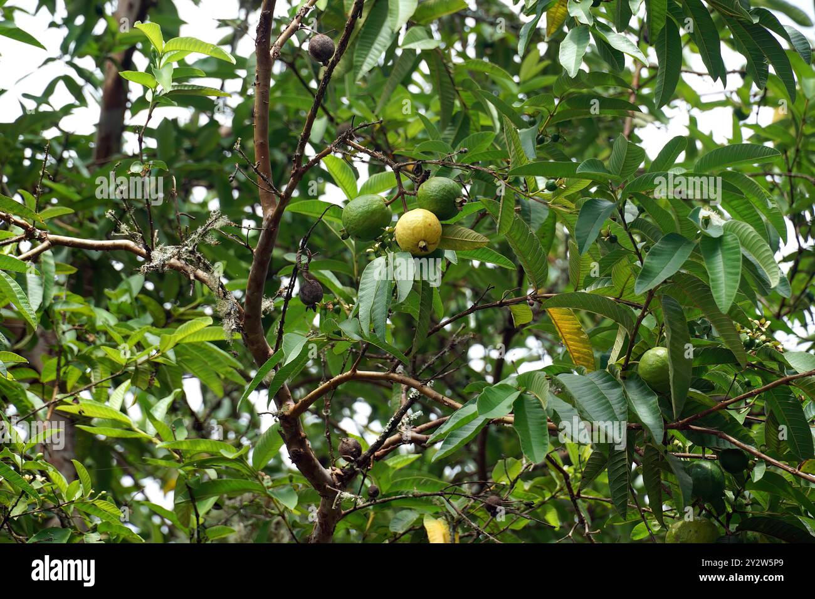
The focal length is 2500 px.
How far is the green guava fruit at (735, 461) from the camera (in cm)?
290.1
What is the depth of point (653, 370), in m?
2.900
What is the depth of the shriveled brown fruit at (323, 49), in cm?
299.8
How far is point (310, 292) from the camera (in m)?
3.026
